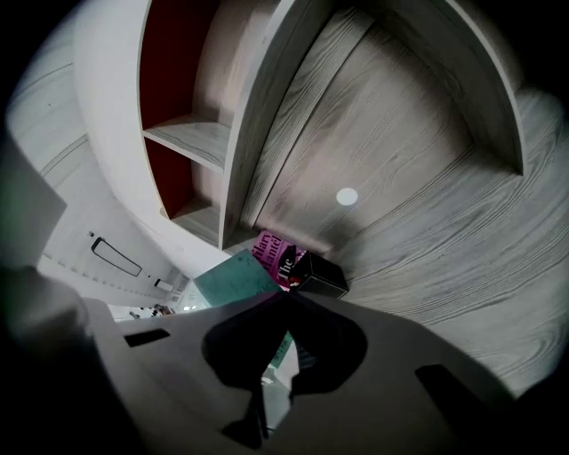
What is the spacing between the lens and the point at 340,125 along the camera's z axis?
0.189 meters

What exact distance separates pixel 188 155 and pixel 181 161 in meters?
0.212

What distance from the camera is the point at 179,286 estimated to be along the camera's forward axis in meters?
3.430

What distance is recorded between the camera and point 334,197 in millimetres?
299

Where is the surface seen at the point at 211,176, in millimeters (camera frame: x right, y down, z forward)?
(-231, -153, 360)

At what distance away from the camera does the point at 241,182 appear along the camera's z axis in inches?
9.89

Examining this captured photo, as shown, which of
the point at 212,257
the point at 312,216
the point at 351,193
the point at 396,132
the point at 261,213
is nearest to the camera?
the point at 396,132

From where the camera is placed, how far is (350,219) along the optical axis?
1.088 feet

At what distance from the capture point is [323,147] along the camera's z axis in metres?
0.225

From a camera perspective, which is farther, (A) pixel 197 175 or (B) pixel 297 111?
(A) pixel 197 175

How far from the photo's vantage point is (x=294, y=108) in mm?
180

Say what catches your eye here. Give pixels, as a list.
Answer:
- teal book [233, 276]

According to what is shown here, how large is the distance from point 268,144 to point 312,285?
0.989ft

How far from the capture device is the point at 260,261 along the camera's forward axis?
39.9 cm

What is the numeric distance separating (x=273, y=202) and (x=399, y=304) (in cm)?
35.2

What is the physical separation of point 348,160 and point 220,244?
1.285 feet

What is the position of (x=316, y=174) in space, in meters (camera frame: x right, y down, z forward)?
(0.061, -0.111, 0.270)

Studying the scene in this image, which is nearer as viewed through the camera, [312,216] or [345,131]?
[345,131]
